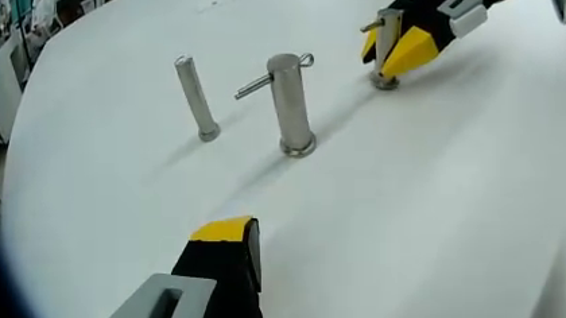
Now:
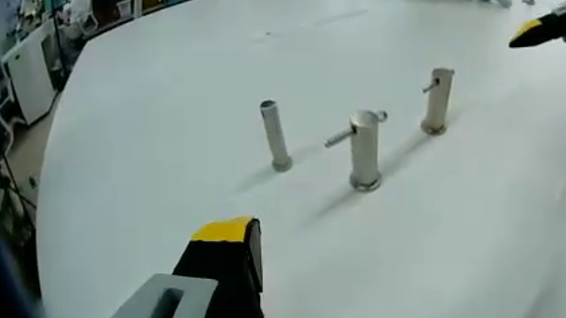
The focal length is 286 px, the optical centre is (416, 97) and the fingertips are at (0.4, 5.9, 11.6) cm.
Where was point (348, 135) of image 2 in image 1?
[265, 83]
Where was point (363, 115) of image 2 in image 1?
[282, 58]
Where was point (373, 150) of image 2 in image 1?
[299, 101]
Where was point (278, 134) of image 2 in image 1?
[199, 97]
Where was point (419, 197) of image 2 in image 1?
[363, 160]
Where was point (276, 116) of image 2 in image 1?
[195, 76]
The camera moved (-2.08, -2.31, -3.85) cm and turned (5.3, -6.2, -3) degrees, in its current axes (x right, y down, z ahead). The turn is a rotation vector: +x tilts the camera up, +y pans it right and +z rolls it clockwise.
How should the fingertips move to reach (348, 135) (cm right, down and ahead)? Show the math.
Match in image 1: (265, 83)
Lens distortion: too large to triangulate
Estimated depth ≈ 18.3 cm
Right of the camera ≈ -4.5 cm
Down from the camera ≈ 2.5 cm
From the fingertips = (right, down, depth) - fingertips = (-4.5, 2.5, 18.3) - (0.4, 5.9, 11.6) = (-4.9, -3.4, 6.7) cm
Between the fingers? no
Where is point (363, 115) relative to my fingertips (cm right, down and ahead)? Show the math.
Match in image 1: (282, 58)
Lens distortion: too large to triangulate
Estimated depth ≈ 19.3 cm
Right of the camera = (x - centre x) × depth / focal length = (363 - 416) × 19.3 / 286 = -3.6 cm
Down from the camera = (y - centre y) × depth / focal length = (115 - 97) × 19.3 / 286 = 1.2 cm
From the fingertips = (right, down, depth) - fingertips = (-3.6, 1.2, 19.3) - (0.4, 5.9, 11.6) = (-4.0, -4.7, 7.7) cm
Between the fingers? no
